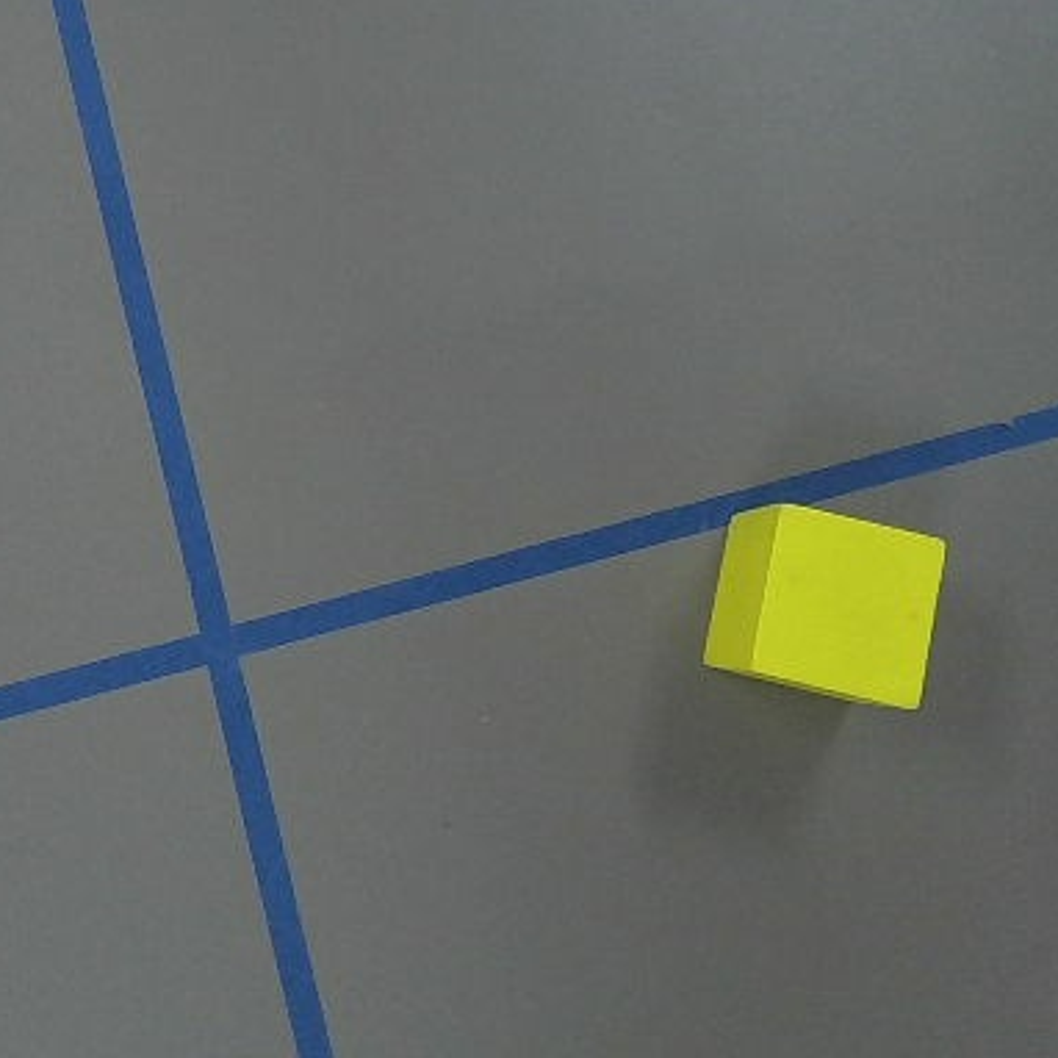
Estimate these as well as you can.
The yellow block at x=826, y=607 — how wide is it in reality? roughly 63 millimeters
